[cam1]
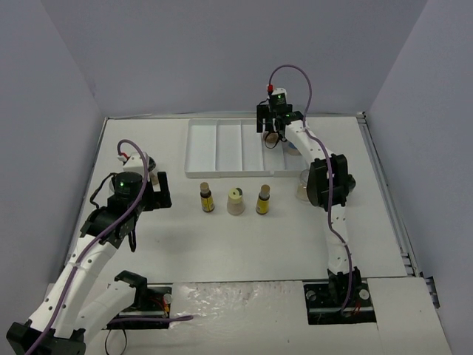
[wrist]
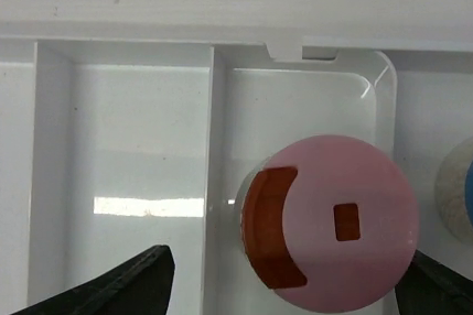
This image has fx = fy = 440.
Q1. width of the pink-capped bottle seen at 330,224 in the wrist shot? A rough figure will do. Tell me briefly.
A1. 5 centimeters

